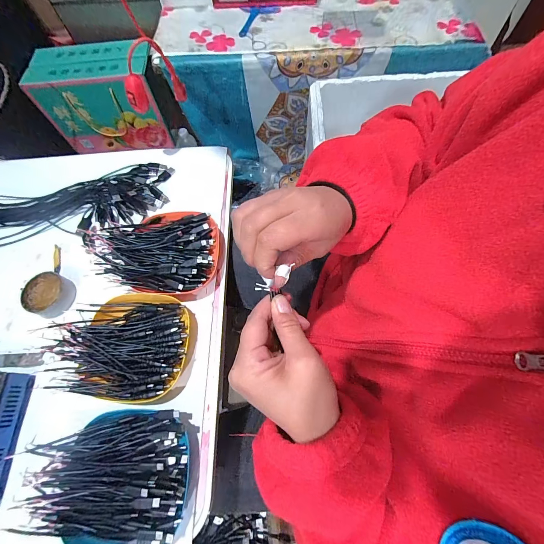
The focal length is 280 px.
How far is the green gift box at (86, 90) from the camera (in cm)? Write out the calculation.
Edge pixels: (35, 51), (173, 146)
Physical size: about 50.9 cm
Size in the image = sqrt((173 - 35)^2 + (146 - 51)^2) = 168 px
Distance = focal length * physical size / size in the image = 280 * 50.9 / 168 = 84.8 cm
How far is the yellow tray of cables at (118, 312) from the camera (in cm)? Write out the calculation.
Edge pixels: (144, 293), (144, 404)
Physical size: about 15.0 cm
Size in the image = 404 - 293 = 111 px
Distance = focal length * physical size / size in the image = 280 * 15.0 / 111 = 37.8 cm
